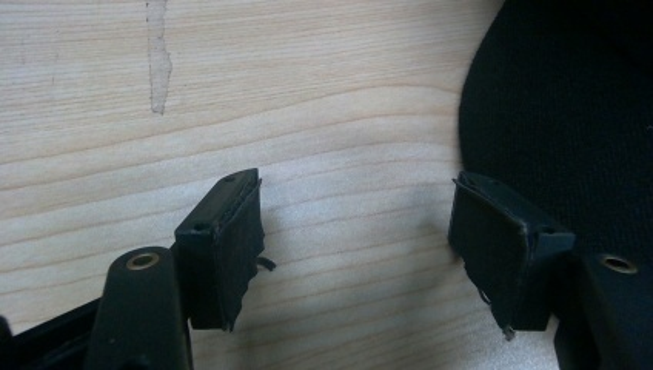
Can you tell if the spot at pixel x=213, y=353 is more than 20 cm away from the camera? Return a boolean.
false
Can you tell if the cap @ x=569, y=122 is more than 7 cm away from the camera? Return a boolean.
true
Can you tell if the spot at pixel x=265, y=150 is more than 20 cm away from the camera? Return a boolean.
false
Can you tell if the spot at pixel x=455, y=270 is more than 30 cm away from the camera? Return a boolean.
false
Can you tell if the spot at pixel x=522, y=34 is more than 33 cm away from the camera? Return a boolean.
false
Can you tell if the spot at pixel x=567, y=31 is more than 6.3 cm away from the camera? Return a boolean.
true
